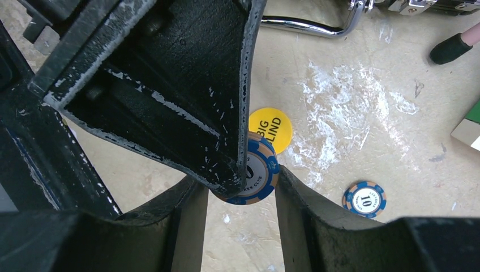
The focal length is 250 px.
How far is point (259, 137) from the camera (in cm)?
13.1
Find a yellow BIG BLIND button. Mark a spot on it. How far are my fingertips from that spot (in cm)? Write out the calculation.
Where the fingertips would meet: at (241, 183), depth ≈ 14.8 cm
Yellow BIG BLIND button: at (271, 129), depth ≈ 25.4 cm
Forward = object depth - fingertip depth = 25.4 - 14.8 = 10.6 cm
Right of the fingertips ≈ 3.0 cm
Down from the fingertips ≈ -3.6 cm
Distance = √(forward² + right² + down²) = √(10.6² + 3.0² + (-3.6)²) = 11.6 cm
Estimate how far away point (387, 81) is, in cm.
24.0
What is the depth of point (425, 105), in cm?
23.9
